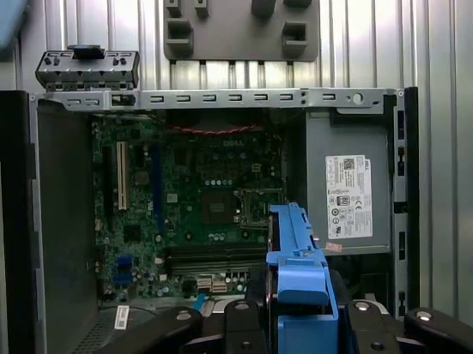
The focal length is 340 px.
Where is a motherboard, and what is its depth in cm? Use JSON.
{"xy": [185, 195], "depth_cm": 44.2}
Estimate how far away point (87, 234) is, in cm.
42.3
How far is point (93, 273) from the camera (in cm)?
42.8
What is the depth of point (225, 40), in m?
0.46
